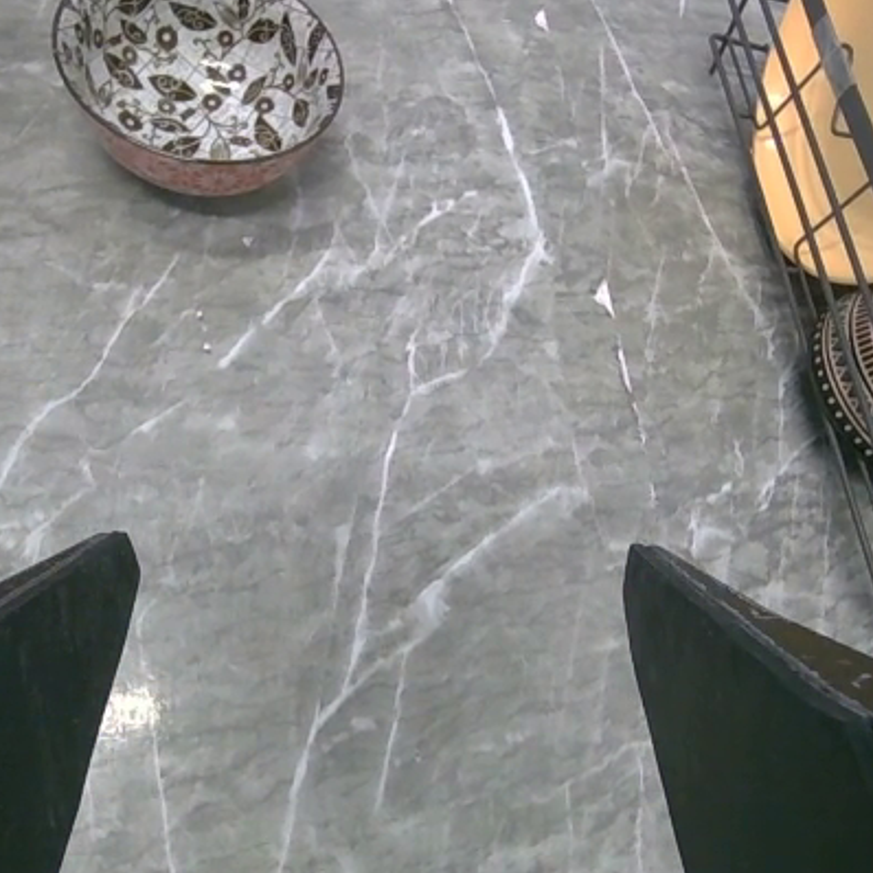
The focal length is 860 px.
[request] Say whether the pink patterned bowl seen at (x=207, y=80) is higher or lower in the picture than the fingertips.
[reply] higher
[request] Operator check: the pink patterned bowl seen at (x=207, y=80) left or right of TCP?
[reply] left
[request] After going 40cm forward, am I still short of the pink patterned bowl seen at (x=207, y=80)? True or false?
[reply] false
